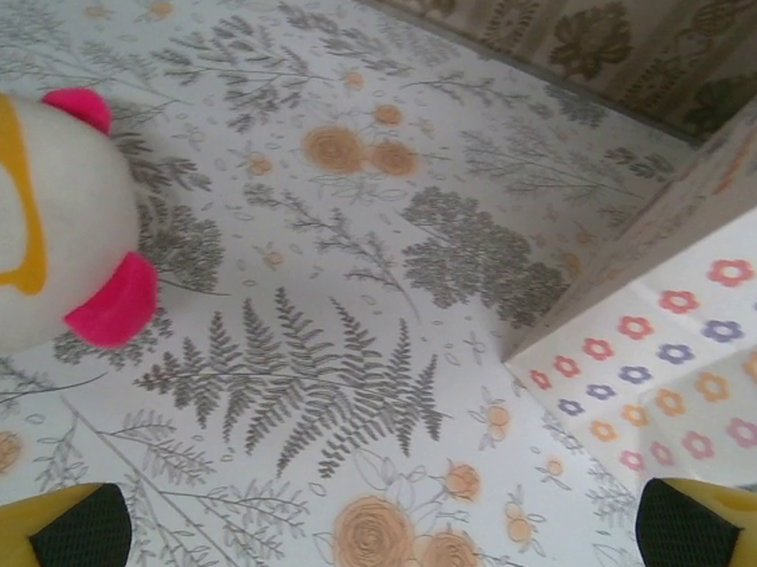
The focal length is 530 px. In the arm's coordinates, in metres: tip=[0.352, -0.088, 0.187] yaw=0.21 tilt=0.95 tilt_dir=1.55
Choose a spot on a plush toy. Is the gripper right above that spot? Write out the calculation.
Plush toy: at (16, 218)
Going straight down, the gripper lands at: (268, 548)
Error right in the image: about -0.109 m
Error up in the image: about 0.105 m
Image right, in the arm's axes = (cos(yaw), sin(yaw)) = (cos(0.21), sin(0.21)) = (0.978, 0.208)
Image up, in the arm's axes = (-sin(yaw), cos(yaw)) = (-0.208, 0.978)
Move = error right * image right + error up * image up = -0.109 * (0.978, 0.208) + 0.105 * (-0.208, 0.978) = (-0.128, 0.080) m
New position = tip + move = (0.352, -0.088) + (-0.128, 0.080) = (0.224, -0.008) m
Length of the move = sqrt((-0.128)^2 + 0.080^2) = 0.151 m
Lined up (within 0.02 m)? 0.151 >= 0.02, so no
